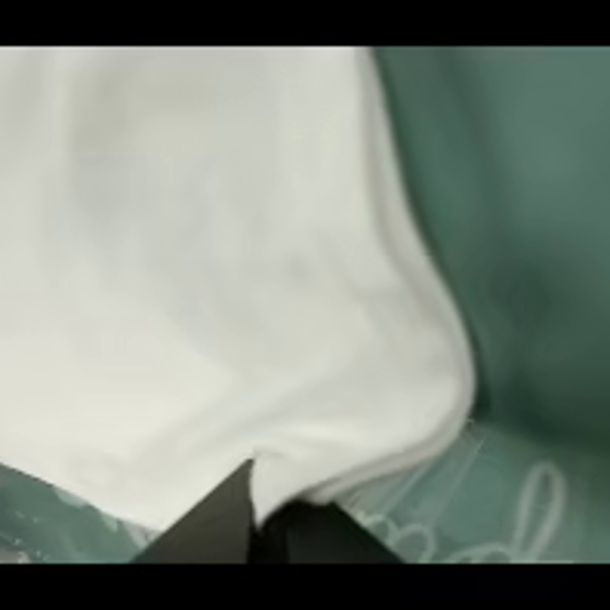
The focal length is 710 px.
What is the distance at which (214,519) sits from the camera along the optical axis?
0.482 feet

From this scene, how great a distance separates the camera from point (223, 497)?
0.160 meters

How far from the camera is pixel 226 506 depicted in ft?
0.507

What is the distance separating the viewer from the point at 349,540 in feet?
0.457
